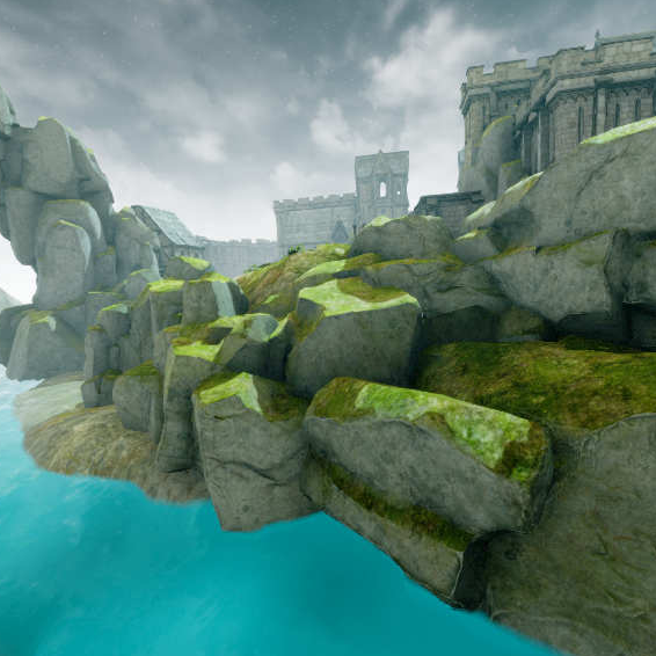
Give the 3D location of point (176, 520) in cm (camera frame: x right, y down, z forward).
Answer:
(-504, 647, 1266)

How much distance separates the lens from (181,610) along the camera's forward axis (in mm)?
10024

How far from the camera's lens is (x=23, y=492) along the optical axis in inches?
643

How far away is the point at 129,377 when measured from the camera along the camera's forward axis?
55.7 feet

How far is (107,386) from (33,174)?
97.2 feet

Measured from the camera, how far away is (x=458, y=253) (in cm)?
1562

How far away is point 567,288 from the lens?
10.6m

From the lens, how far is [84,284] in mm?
38620

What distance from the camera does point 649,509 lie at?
661 centimetres

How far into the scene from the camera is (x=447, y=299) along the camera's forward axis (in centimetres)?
1453

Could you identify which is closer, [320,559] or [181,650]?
[181,650]

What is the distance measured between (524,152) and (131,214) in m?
42.4

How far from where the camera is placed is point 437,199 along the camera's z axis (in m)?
29.3

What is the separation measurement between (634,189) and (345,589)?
13636 millimetres

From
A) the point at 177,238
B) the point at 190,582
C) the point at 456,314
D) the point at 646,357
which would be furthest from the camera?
the point at 177,238

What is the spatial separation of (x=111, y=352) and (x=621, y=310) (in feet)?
82.6

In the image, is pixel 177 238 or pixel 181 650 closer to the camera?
pixel 181 650

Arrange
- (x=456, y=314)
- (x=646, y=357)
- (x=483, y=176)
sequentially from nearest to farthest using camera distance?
(x=646, y=357)
(x=456, y=314)
(x=483, y=176)

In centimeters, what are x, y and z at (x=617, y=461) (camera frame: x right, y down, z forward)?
(567, 262, 700)

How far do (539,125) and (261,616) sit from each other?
27658 millimetres

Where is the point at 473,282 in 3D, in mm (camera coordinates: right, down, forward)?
(5637, -1765, 14066)

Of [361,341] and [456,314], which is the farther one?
[456,314]

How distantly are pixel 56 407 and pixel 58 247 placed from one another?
2031 centimetres
